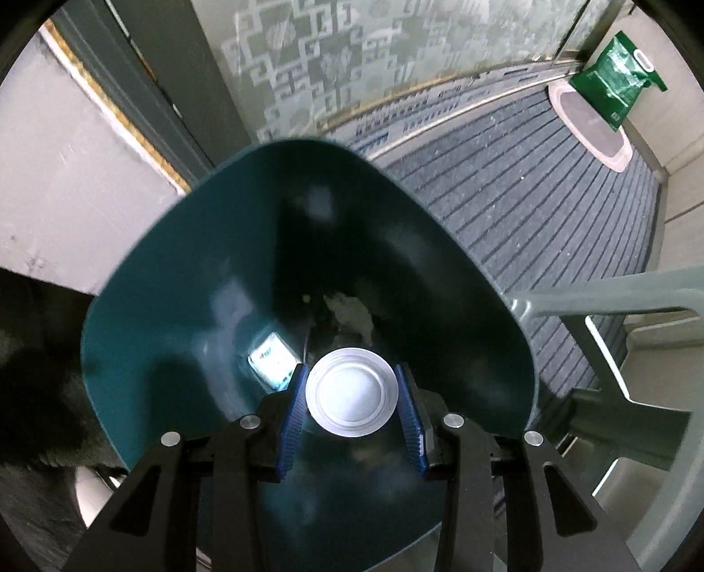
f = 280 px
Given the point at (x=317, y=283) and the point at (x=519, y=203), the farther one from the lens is the point at (x=519, y=203).
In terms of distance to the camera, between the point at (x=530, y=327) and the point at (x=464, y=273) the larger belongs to the point at (x=530, y=327).
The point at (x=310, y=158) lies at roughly 15.1 centimeters from the camera.
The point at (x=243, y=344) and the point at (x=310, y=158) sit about 28.9 centimeters from each other.
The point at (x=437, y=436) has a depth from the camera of 7.1 centimeters.
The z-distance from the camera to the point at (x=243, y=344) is 35.7 centimeters.
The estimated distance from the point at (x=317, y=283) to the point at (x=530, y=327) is 36.5 centimeters.
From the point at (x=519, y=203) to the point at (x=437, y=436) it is 53.0 centimeters.
